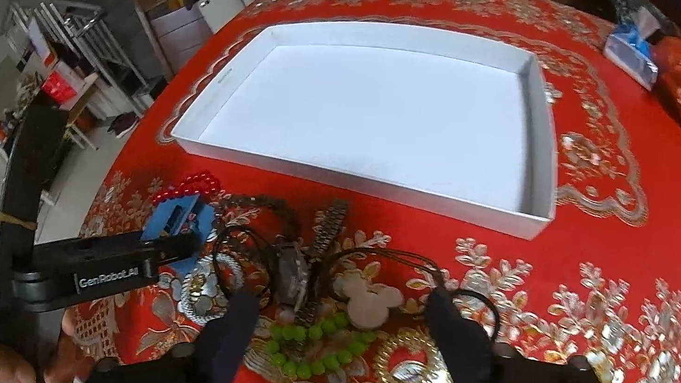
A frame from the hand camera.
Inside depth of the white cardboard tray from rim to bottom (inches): 1.1
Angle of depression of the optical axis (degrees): 56
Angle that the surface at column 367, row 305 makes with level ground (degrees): 18
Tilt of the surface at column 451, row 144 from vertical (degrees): 90
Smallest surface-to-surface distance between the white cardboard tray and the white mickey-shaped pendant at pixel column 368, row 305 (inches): 2.1
